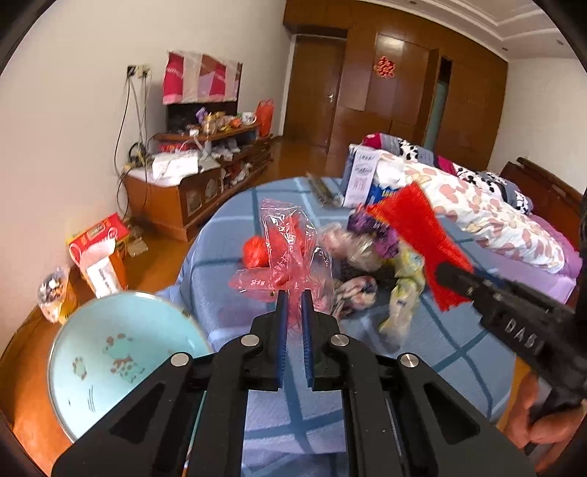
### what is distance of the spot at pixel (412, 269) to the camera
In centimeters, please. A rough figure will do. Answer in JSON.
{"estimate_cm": 22}

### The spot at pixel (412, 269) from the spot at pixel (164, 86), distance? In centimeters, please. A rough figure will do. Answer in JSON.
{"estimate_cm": 145}

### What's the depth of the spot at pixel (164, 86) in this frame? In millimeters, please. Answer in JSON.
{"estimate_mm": 917}

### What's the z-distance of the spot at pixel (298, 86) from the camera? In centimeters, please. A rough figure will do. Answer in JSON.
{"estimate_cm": 328}

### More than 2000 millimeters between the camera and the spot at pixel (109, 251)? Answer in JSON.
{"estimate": false}

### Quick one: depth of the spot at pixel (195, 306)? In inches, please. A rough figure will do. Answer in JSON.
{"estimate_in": 9}

